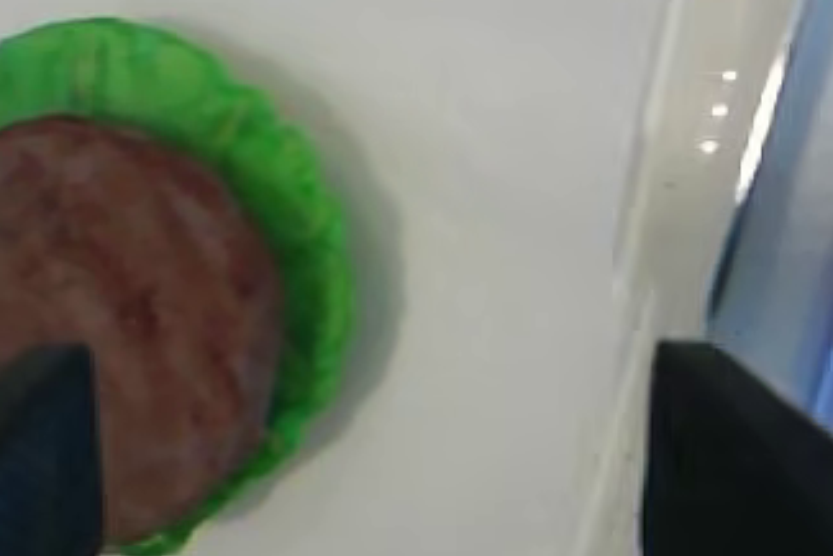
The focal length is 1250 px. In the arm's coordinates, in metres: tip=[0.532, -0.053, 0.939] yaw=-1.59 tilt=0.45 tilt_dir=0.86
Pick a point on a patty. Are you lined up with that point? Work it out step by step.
Patty: at (83, 311)
Going straight down, the gripper lands at: (613, 224)
Gap right in the image ≈ -0.102 m
Gap up in the image ≈ -0.019 m
Image right, in the arm's axes = (cos(yaw), sin(yaw)) = (cos(-1.59), sin(-1.59)) = (-0.019, -1.000)
Image up, in the arm's axes = (-sin(yaw), cos(yaw)) = (1.000, -0.019)
Move = gap right · image right + gap up · image up = -0.102 · (-0.019, -1.000) + (-0.019) · (1.000, -0.019) = (-0.017, 0.102) m
Target = tip + move = (0.532, -0.053) + (-0.017, 0.102) = (0.515, 0.049) m
Length of the move = √((-0.017)² + 0.102²) = 0.103 m
Lined up (within 0.02 m)? 0.103 ≥ 0.02, so no
